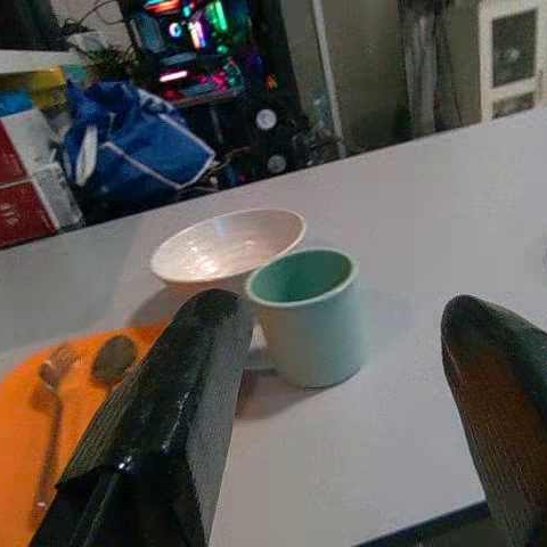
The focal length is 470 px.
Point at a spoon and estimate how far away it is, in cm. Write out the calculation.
Pixel: (114, 361)
Endpoints: (96, 381), (131, 340)
Size in the image = sqrt((131 - 96)**2 + (381 - 340)**2) = 54 px
True size ~ 4.7 cm
Distance from the camera = focal length * true size / size in the image = 470 * 4.7 / 54 = 40.9 cm
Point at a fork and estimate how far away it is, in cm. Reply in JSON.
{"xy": [63, 358], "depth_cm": 41.2}
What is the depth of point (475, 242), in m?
0.488
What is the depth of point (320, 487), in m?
0.274
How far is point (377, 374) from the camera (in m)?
0.345
